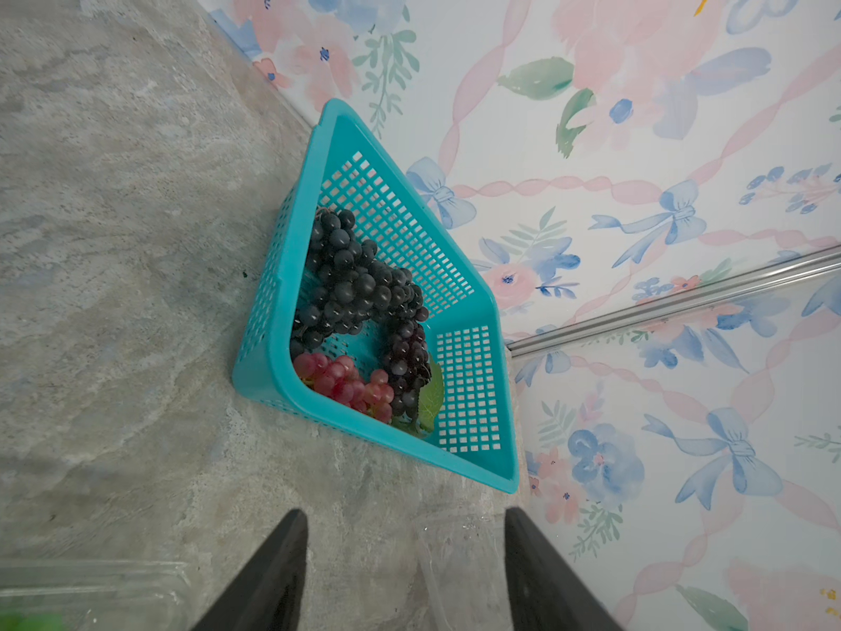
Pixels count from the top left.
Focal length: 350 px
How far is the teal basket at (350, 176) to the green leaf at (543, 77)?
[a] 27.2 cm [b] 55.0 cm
[a]
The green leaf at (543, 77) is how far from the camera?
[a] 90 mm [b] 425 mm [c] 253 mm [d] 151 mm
[b]
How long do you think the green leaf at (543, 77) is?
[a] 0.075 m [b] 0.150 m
[a]
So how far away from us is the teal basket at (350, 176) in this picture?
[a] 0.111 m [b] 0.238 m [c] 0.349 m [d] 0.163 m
[c]
